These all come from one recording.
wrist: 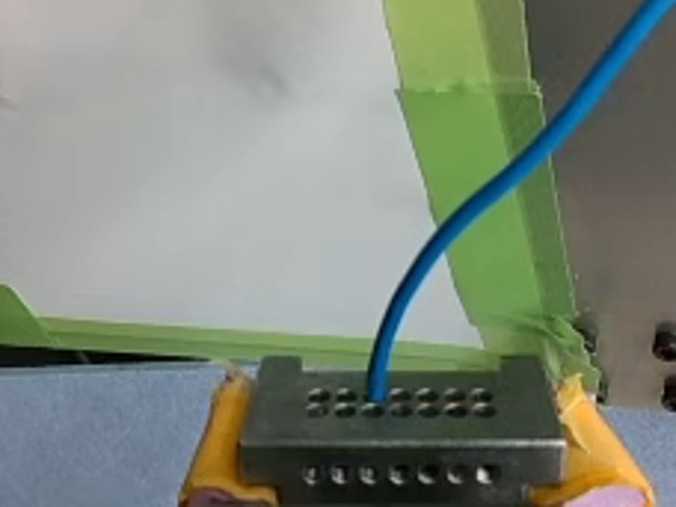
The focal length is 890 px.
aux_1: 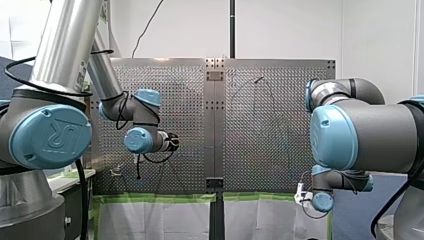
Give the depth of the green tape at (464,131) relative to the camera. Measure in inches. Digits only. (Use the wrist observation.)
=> 11.0
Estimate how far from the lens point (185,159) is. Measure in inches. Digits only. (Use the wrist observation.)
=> 13.4
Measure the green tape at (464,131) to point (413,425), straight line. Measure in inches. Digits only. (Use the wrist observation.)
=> 6.9
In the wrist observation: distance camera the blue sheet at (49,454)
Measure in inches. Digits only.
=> 20.0
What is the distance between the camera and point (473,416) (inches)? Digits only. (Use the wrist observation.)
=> 4.6
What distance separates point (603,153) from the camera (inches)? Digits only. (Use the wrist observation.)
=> 10.5
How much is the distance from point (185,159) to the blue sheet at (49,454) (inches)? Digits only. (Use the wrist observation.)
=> 9.8
